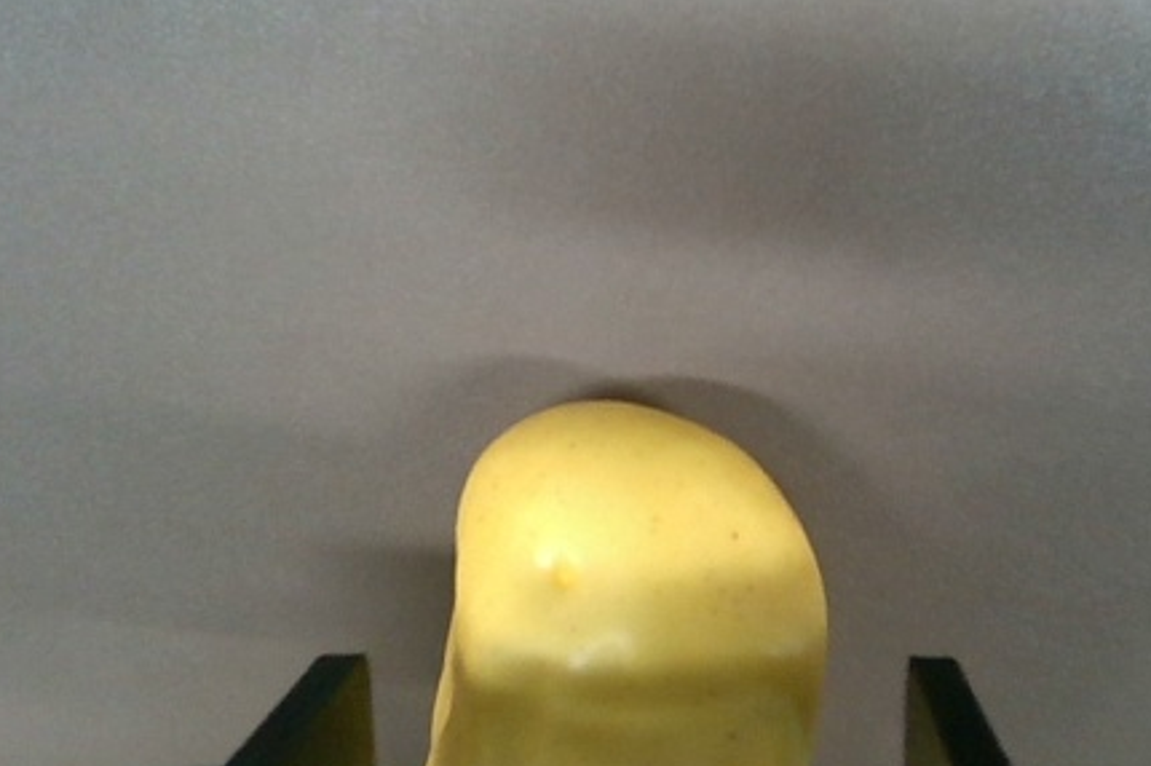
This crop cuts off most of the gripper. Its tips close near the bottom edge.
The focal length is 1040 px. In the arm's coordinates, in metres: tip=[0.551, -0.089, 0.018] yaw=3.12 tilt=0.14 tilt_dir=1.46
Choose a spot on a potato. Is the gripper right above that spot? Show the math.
Potato: at (627, 681)
Spot straight below the gripper: (639, 736)
Error right in the image ~ 0.002 m
Error up in the image ~ 0.028 m
Image right, in the arm's axes = (cos(yaw), sin(yaw)) = (cos(3.12), sin(3.12)) = (-1.000, 0.022)
Image up, in the arm's axes = (-sin(yaw), cos(yaw)) = (-0.022, -1.000)
Move = error right * image right + error up * image up = 0.002 * (-1.000, 0.022) + 0.028 * (-0.022, -1.000) = (-0.003, -0.028) m
Target = tip + move = (0.551, -0.089) + (-0.003, -0.028) = (0.548, -0.117) m
Length of the move = sqrt((-0.003)**2 + (-0.028)**2) = 0.028 m
Lined up (within 0.02 m)? 0.028 >= 0.02, so no
